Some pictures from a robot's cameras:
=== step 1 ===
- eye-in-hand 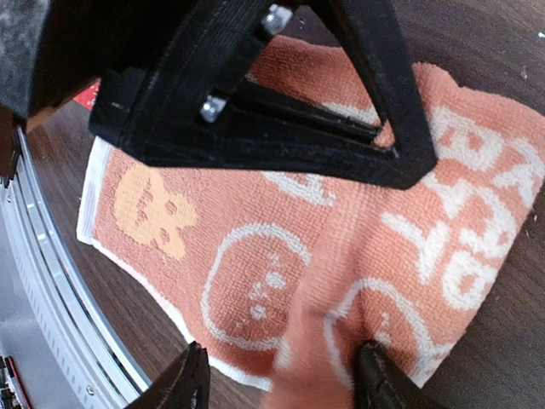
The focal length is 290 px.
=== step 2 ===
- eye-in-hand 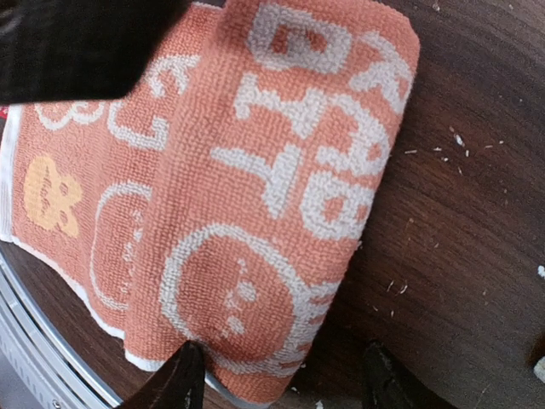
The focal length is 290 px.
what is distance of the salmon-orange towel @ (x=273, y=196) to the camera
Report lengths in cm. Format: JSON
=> {"estimate_cm": 7.2}
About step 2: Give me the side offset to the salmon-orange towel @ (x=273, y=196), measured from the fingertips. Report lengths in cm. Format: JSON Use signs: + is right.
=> {"right_cm": -0.3}
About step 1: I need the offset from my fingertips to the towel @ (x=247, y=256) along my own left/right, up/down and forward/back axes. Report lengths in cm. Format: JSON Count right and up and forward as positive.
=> {"right_cm": -1.1, "up_cm": 3.4, "forward_cm": 1.5}
